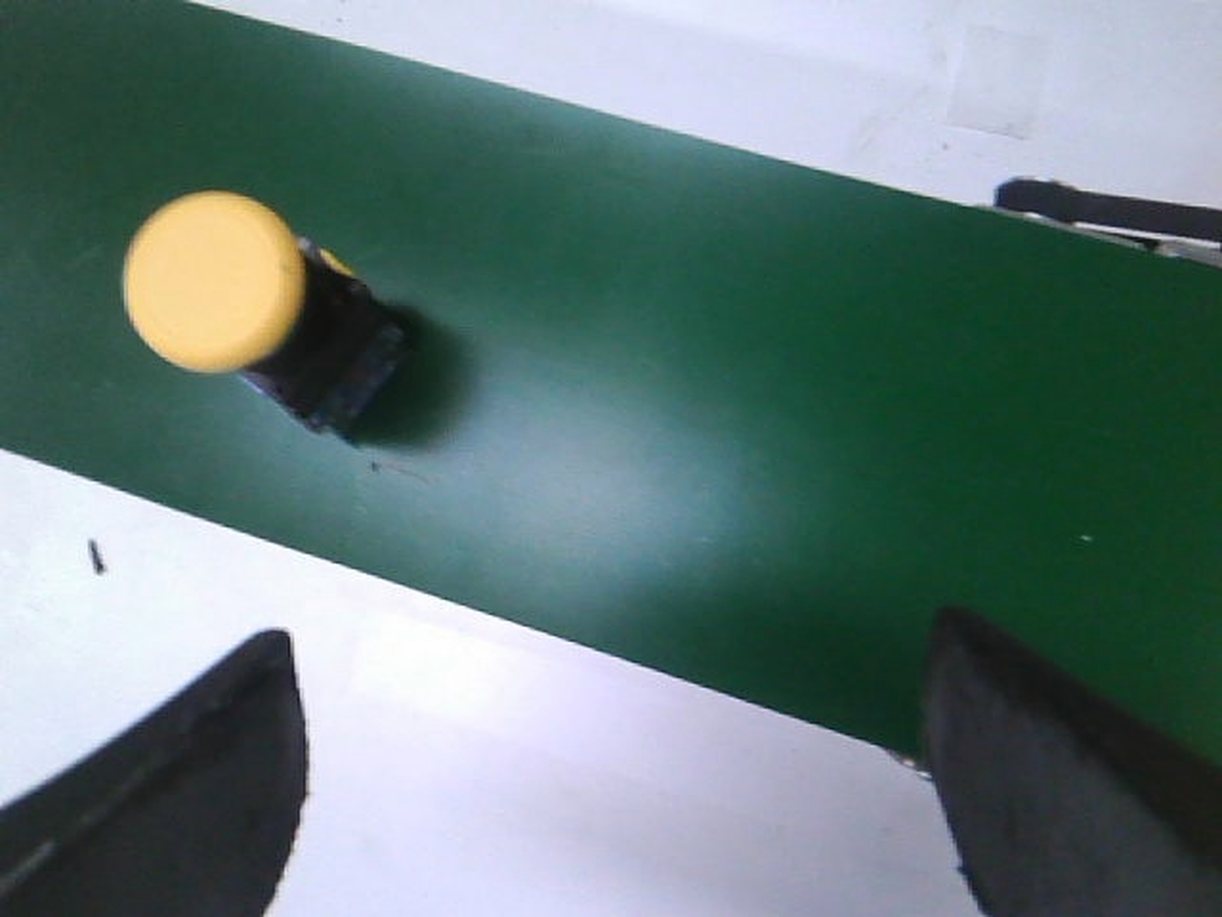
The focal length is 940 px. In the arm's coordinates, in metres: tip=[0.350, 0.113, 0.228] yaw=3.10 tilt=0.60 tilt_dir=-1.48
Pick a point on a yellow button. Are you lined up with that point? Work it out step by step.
Yellow button: at (214, 272)
Going straight down, the gripper lands at: (673, 678)
Offset right in the image ≈ -0.087 m
Offset up in the image ≈ 0.082 m
Image right, in the arm's axes = (cos(yaw), sin(yaw)) = (cos(3.10), sin(3.10)) = (-0.999, 0.042)
Image up, in the arm's axes = (-sin(yaw), cos(yaw)) = (-0.042, -0.999)
Move = offset right × image right + offset up × image up = -0.087 × (-0.999, 0.042) + 0.082 × (-0.042, -0.999) = (0.083, -0.086) m
Target = tip + move = (0.350, 0.113) + (0.083, -0.086) = (0.433, 0.027) m
Length of the move = √(0.083² + (-0.086)²) = 0.120 m
Lined up (within 0.02 m)? 0.120 ≥ 0.02, so no
